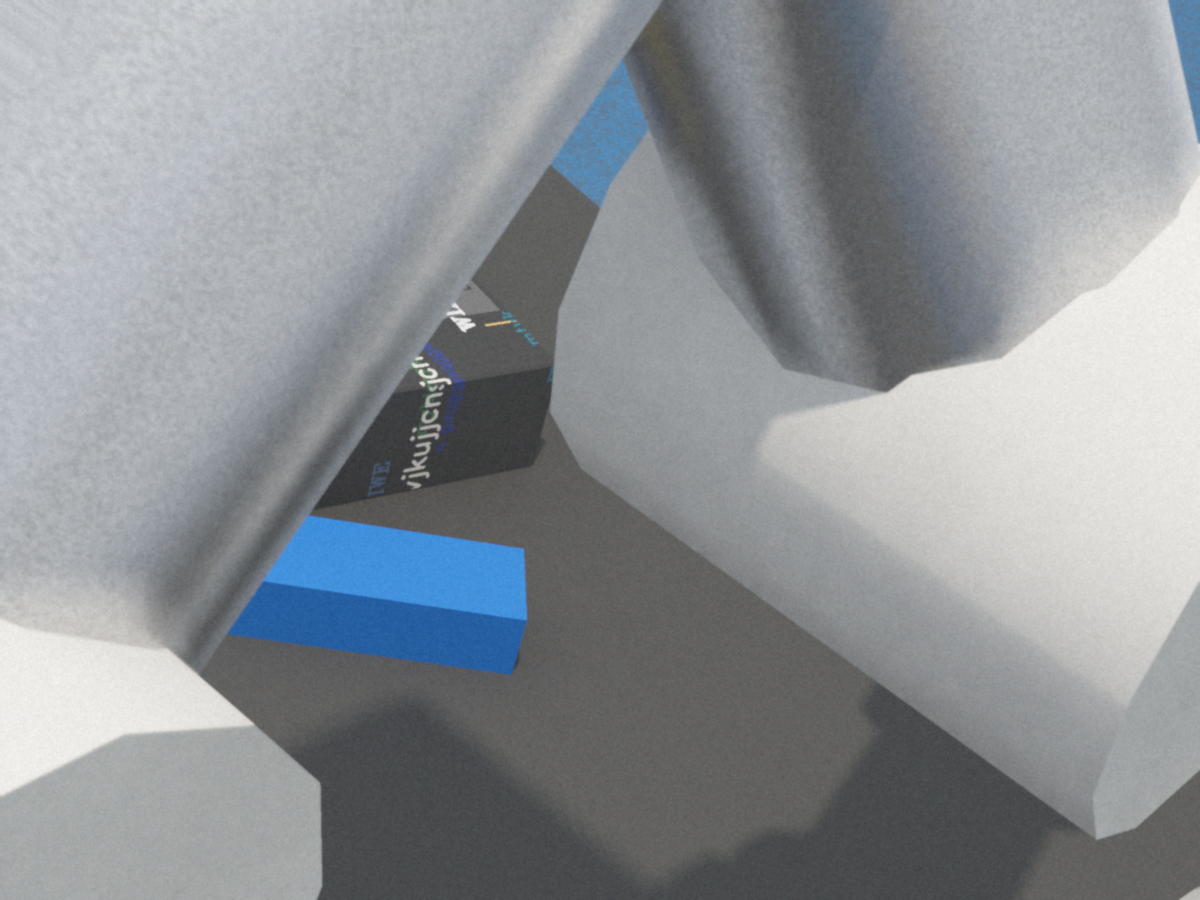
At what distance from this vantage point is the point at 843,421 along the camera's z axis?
0.915ft

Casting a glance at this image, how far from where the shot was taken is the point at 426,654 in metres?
0.573

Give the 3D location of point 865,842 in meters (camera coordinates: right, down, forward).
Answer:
(0.068, 0.100, 0.558)

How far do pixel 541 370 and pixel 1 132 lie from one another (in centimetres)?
43.1

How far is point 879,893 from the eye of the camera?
0.544 meters

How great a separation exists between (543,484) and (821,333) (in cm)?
38.2

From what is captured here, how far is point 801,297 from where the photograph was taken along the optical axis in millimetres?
272

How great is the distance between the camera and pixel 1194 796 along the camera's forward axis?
0.605 meters

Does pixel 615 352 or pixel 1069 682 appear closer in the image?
pixel 1069 682

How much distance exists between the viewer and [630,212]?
29.4 cm

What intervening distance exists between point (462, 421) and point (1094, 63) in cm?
38.8

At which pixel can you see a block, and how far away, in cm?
(393, 596), 56.3 cm

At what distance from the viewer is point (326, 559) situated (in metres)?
0.569

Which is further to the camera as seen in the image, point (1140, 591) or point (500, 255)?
point (500, 255)

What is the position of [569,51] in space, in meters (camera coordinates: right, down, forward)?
(-0.003, -0.041, 0.223)

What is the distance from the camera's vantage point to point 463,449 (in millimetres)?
636

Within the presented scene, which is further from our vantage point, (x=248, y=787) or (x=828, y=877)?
(x=828, y=877)

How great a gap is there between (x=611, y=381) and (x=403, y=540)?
0.288m
